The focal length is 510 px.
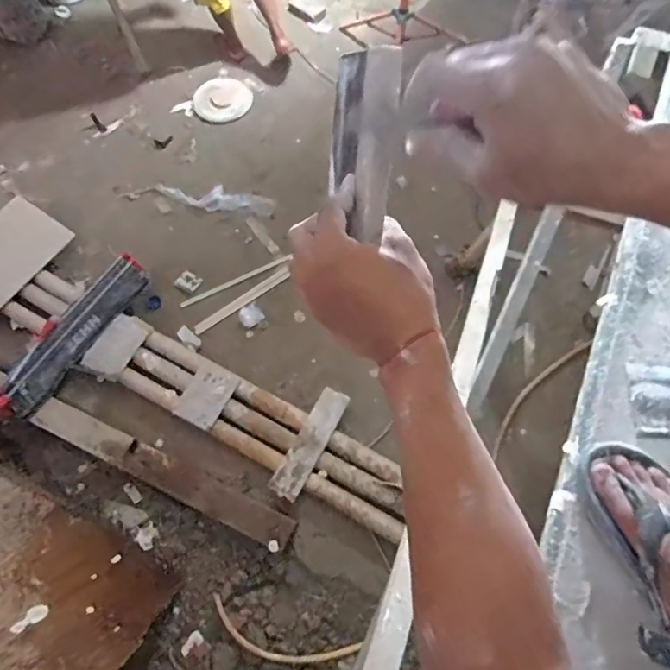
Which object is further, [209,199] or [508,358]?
[209,199]

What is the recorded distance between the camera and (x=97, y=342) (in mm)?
2064

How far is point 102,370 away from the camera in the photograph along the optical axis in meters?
2.046

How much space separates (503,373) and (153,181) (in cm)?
191.1

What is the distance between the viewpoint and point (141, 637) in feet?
5.640

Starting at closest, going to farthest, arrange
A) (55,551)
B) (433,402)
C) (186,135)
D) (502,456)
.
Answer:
(433,402) < (55,551) < (502,456) < (186,135)

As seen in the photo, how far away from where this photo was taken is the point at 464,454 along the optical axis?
0.310 meters

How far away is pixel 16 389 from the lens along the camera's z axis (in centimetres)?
204.1

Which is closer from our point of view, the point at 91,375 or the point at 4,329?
the point at 91,375

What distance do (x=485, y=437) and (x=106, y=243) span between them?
1.913 meters

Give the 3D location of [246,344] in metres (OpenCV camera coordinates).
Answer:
(-0.361, 0.037, 2.083)

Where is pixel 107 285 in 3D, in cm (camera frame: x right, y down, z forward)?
(-94.0, -20.5, 211.1)

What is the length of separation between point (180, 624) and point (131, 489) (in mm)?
552

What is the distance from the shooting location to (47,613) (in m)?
1.523

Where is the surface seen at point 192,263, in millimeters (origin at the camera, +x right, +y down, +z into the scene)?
(-675, -337, 2416)

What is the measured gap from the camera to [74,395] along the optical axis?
2050 millimetres

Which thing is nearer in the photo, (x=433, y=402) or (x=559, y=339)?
(x=433, y=402)

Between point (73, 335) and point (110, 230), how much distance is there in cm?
62.1

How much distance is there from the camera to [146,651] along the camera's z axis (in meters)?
1.709

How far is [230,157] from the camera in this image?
275.2 centimetres

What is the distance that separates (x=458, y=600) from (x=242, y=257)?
2.246 metres

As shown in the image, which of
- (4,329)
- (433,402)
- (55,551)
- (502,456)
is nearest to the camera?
(433,402)

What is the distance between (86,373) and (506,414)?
1.694 m
